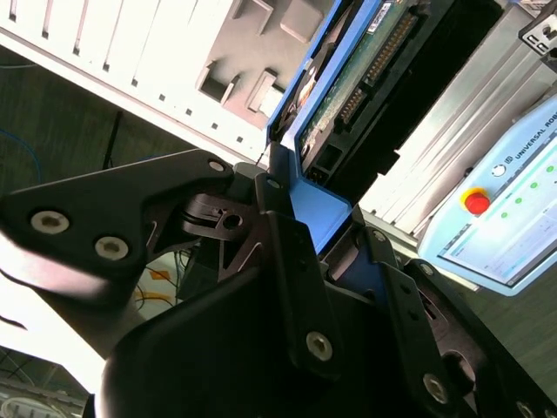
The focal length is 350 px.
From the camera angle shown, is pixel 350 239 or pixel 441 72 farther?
pixel 350 239

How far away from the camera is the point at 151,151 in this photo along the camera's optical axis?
1386 mm

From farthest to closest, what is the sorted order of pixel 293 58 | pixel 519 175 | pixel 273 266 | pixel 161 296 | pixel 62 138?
1. pixel 161 296
2. pixel 62 138
3. pixel 519 175
4. pixel 293 58
5. pixel 273 266

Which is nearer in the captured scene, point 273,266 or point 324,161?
point 273,266

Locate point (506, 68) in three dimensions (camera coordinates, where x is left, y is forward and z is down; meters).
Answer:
(-0.288, 0.429, -0.175)

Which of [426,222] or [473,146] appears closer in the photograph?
[473,146]

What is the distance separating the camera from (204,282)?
1278 mm

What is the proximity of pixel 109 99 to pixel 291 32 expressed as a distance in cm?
30.3

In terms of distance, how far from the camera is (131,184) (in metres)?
0.087

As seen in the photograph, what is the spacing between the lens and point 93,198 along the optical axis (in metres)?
0.078

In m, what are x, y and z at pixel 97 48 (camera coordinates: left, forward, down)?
(0.232, 0.441, -0.205)

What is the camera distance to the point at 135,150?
54.54 inches

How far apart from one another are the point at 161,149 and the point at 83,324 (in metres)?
1.405

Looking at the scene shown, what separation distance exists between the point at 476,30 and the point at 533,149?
0.430 metres

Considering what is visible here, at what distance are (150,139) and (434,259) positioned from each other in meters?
1.166

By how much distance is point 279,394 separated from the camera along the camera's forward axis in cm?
6.3

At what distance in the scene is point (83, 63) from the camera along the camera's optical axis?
1.477 feet

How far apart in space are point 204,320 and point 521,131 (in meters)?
0.496

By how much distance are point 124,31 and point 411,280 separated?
468 millimetres

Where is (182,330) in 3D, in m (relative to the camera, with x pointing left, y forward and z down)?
(0.018, 0.064, 0.023)

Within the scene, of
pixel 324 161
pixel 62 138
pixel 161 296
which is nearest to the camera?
pixel 324 161

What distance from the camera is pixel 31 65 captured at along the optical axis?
124.0cm

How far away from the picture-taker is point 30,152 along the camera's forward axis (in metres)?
1.424
